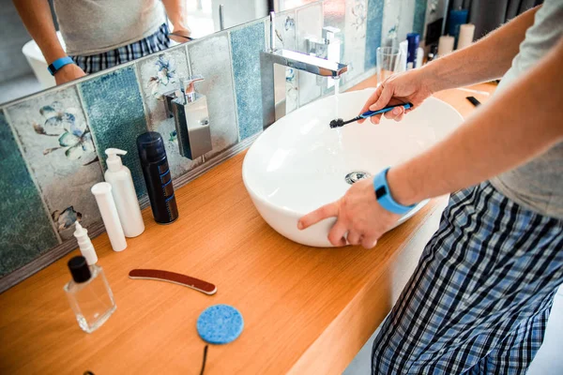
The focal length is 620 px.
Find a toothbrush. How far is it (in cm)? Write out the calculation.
Location: (367, 114)
Edge pixels: (330, 125), (410, 103)
Apparent size = √((410 - 330)² + (125 - 103)²) = 83 px
Physical size ≈ 17.5 cm
Distance = focal length × physical size / apparent size = 620 × 17.5 / 83 = 130.7 cm
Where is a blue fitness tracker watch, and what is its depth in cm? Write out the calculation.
Location: (387, 195)
Edge pixels: (375, 175), (401, 214)
Apparent size = √((401 - 375)² + (214 - 175)²) = 47 px
Physical size ≈ 7.0 cm
Distance = focal length × physical size / apparent size = 620 × 7.0 / 47 = 92.3 cm
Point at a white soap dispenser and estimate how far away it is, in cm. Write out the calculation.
Location: (124, 193)
Edge pixels: (111, 148), (135, 236)
Apparent size = √((135 - 111)² + (236 - 148)²) = 91 px
Physical size ≈ 15.8 cm
Distance = focal length × physical size / apparent size = 620 × 15.8 / 91 = 107.6 cm
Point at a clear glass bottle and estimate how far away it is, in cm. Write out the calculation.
Location: (89, 294)
Edge pixels: (79, 256), (97, 328)
Apparent size = √((97 - 79)² + (328 - 256)²) = 74 px
Physical size ≈ 11.5 cm
Distance = focal length × physical size / apparent size = 620 × 11.5 / 74 = 96.4 cm
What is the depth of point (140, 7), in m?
1.109
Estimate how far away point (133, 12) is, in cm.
110.1
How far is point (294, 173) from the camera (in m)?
1.278
